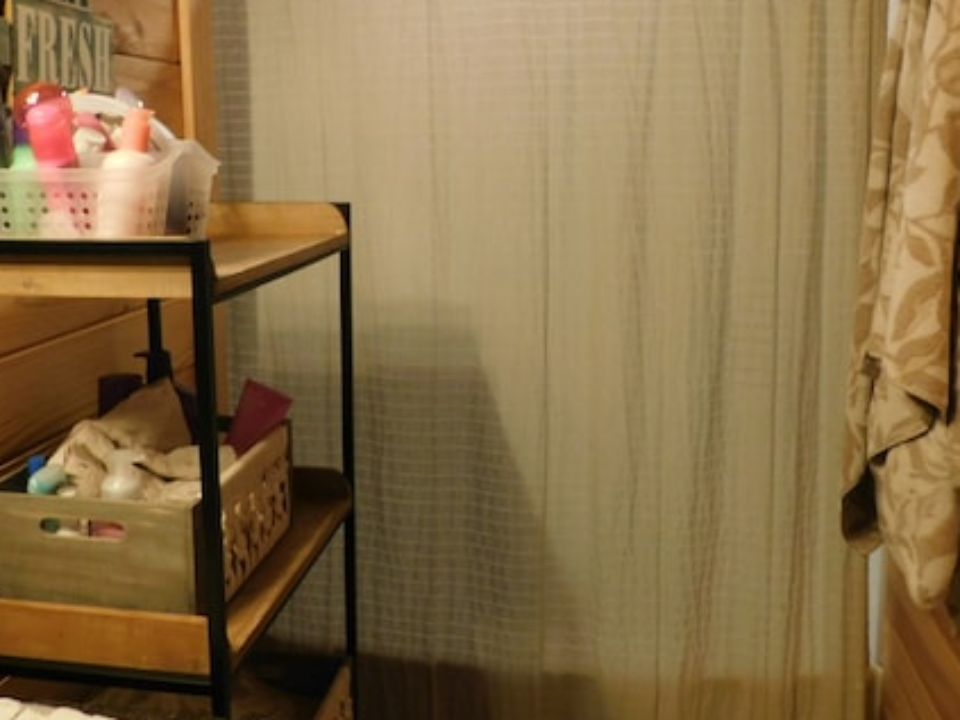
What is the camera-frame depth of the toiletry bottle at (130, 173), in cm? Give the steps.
Opposite edges: (132, 108), (126, 239)
Physical size across the line of sight ≈ 12.7 cm
Size in the image = √((132 − 126)² + (239 − 108)²) = 131 px
Focal length ≈ 940 px
Distance from the camera = focal length × physical size / size in the image = 940 × 12.7 / 131 = 91.1 cm
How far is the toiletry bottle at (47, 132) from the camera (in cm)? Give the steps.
Opposite edges: (53, 99), (53, 168)
Physical size across the line of sight ≈ 6.8 cm
Size in the image = 168 − 99 = 69 px
Distance from the camera = focal length × physical size / size in the image = 940 × 6.8 / 69 = 92.6 cm
